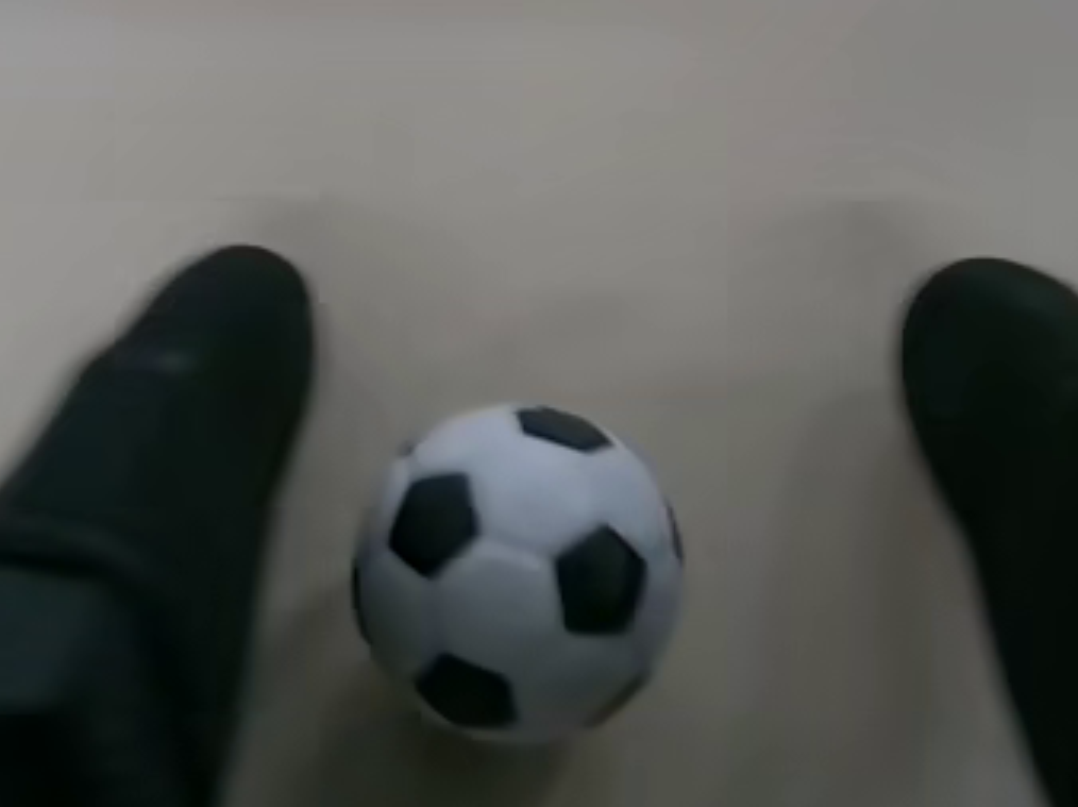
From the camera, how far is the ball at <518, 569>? It's roughly 8 cm from the lens.
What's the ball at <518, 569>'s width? About 2 cm across.
